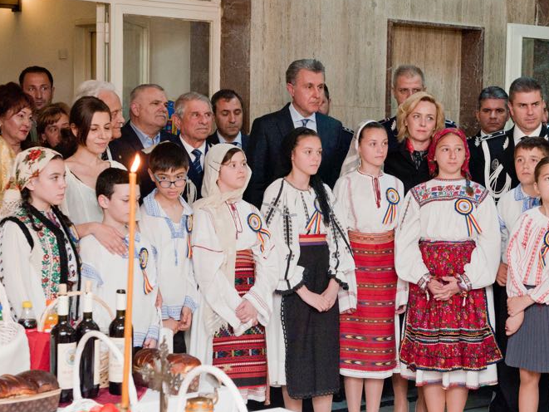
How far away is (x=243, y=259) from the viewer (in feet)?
15.2

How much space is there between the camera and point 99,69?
21.2ft

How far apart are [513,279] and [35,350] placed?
2.46m

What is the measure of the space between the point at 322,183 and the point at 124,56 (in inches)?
89.0

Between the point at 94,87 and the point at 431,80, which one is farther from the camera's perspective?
the point at 431,80

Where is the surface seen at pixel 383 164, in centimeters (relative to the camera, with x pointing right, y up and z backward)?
(59, 22, -516)

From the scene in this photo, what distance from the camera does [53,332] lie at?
2.93m

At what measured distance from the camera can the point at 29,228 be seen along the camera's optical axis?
3654mm

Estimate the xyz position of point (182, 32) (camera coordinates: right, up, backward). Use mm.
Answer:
(-638, 1199, -6670)

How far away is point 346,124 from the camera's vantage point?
689 cm

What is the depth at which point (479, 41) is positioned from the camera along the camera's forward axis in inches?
299

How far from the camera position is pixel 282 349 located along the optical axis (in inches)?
186

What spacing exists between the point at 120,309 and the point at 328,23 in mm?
4355

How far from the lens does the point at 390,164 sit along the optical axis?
5.26m

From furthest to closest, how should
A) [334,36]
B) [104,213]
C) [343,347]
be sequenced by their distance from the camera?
[334,36]
[343,347]
[104,213]

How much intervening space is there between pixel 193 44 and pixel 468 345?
10.2 ft

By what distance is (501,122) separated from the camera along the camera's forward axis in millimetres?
5786

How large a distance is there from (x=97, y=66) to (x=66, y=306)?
3868 mm

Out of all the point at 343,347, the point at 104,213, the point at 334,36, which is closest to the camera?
the point at 104,213

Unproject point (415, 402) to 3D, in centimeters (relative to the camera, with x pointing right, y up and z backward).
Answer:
(89, -123, -597)

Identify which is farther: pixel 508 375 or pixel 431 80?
pixel 431 80

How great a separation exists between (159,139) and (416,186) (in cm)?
147

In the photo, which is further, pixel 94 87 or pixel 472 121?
pixel 472 121
